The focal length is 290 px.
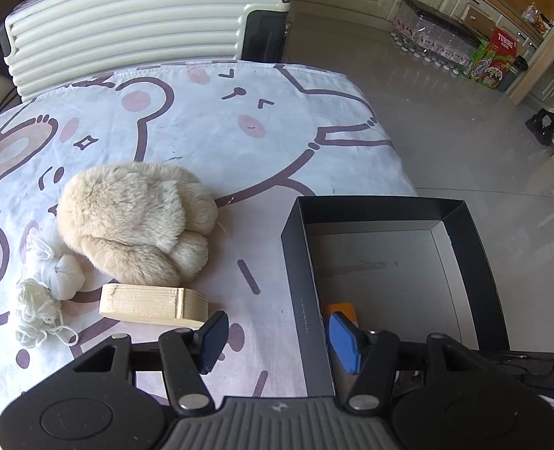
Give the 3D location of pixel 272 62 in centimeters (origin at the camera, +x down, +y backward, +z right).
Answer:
(-29.1, -45.5, -0.7)

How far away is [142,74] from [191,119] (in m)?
0.143

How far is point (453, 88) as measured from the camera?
0.987m

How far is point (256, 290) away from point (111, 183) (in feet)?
0.514

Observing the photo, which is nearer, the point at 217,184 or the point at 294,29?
the point at 217,184

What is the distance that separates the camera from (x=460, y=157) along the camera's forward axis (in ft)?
2.351

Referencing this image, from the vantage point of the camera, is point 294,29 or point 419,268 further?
point 294,29

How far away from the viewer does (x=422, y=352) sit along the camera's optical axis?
8.2 cm

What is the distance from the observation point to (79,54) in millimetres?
319

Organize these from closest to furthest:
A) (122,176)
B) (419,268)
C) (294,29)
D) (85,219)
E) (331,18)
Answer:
(85,219) < (122,176) < (419,268) < (294,29) < (331,18)

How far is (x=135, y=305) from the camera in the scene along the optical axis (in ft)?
0.624

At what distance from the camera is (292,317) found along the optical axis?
0.813ft

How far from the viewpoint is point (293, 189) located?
31.5cm

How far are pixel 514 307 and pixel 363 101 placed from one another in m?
0.598

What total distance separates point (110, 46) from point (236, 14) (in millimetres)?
200

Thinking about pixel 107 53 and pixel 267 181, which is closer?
pixel 267 181

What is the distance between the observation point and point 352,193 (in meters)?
0.328

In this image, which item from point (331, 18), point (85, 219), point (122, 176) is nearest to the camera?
point (85, 219)

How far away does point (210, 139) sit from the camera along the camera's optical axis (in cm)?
33.3

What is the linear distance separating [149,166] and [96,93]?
0.252 meters

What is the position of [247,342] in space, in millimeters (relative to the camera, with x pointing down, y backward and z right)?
(100, -230, -25)

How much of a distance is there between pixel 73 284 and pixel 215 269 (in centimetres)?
13.5

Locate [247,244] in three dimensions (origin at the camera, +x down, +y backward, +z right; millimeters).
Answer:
(18, -274, -29)
